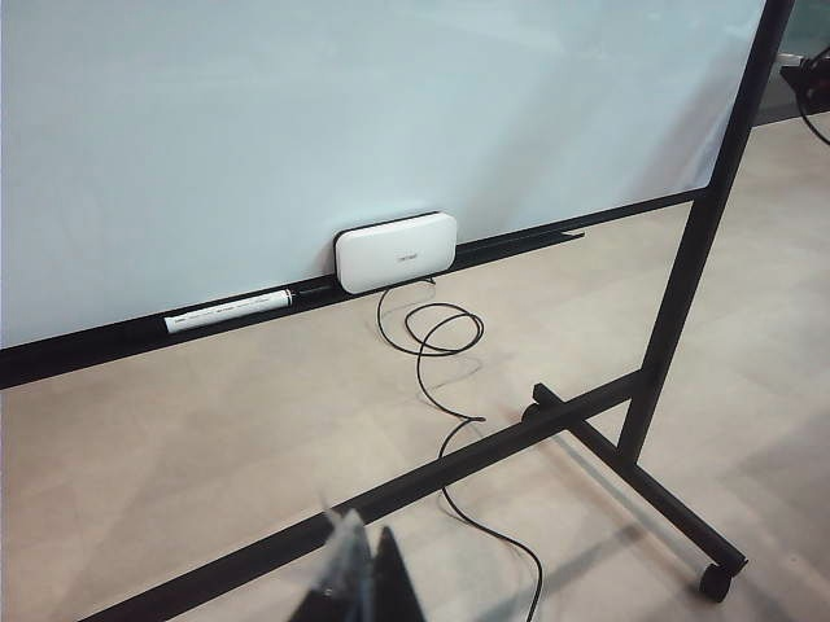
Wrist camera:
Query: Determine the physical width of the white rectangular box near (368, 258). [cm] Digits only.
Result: 5.9
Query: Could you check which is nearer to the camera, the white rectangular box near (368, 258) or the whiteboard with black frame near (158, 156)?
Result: whiteboard with black frame
